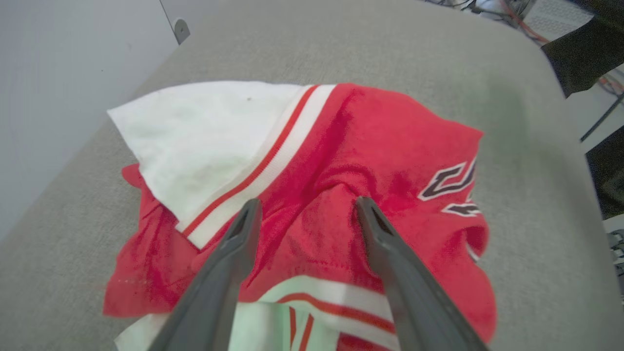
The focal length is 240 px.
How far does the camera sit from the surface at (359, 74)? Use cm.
about 29.5 centimetres
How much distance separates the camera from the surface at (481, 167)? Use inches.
about 9.4 inches
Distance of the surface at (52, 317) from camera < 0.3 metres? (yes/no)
yes
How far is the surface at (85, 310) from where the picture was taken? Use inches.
about 6.2 inches
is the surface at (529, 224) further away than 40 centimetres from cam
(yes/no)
no
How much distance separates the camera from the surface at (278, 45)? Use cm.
about 32.3 centimetres
